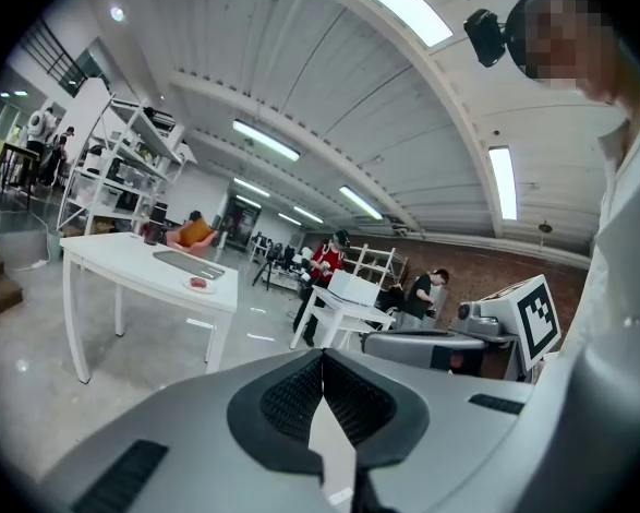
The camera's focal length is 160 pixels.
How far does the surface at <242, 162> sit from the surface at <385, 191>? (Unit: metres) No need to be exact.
Around 4.02 metres.
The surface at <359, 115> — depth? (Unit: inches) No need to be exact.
That's 69 inches.
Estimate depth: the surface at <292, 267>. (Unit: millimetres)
I'd say 3864 millimetres.
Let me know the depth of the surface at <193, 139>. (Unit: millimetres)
Roughly 3188 millimetres from the viewpoint.
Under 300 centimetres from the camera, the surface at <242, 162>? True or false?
False
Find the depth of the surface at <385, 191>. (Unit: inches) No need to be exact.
About 125 inches.
